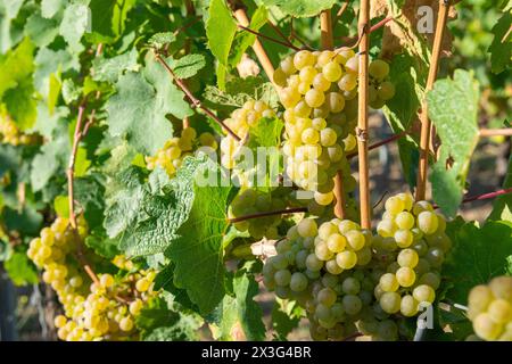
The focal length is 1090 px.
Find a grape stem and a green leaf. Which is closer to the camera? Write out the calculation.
Grape stem: at (195, 99), depth ≈ 98.6 cm
Green leaf: at (203, 241), depth ≈ 87.8 cm
Depths: 87.8 < 98.6
Answer: green leaf
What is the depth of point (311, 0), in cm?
84.9
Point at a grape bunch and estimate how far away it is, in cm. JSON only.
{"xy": [320, 116], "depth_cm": 84.3}
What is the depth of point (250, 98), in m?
0.965
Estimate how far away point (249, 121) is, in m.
0.923
